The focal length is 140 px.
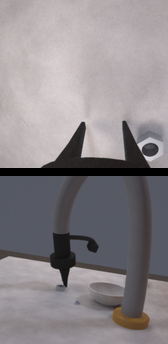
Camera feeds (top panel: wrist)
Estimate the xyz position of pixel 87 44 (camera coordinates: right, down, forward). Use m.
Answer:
(0.003, -0.038, 0.136)

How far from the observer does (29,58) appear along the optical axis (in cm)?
16.6

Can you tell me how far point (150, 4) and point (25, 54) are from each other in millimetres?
149

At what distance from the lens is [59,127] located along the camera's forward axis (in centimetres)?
16.5

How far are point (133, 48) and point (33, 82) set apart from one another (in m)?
0.121

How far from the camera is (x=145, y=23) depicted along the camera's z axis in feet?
0.370

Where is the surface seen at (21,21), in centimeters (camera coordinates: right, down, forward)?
(-8.3, -7.9, 16.4)

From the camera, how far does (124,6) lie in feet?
0.384

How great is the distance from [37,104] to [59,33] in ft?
0.287

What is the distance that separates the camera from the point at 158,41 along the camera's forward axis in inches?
4.38

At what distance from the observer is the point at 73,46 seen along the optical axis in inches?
5.59

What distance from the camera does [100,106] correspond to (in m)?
0.141

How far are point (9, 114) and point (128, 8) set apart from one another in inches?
8.21

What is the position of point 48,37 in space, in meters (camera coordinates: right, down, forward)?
(-0.041, -0.051, 0.152)

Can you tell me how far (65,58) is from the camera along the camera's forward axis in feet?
0.484

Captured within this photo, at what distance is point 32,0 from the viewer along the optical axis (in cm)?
15.4
